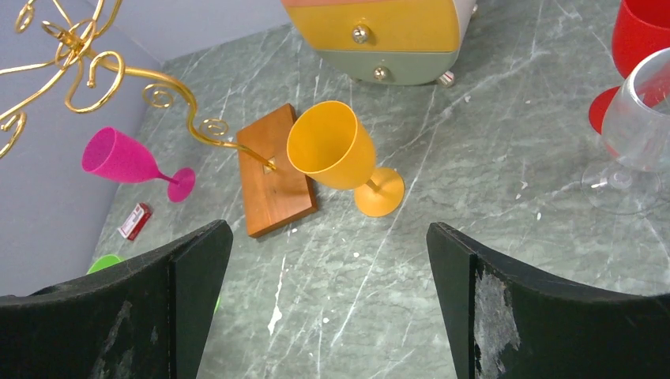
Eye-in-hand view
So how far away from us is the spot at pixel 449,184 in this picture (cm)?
about 44.6 cm
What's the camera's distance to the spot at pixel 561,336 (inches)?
about 2.4 in
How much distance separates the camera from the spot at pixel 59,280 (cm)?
about 69.2 cm
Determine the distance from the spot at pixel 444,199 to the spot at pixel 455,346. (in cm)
about 34.1 cm
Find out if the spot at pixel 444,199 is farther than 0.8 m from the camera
no
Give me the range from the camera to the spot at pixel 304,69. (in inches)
about 25.5 in
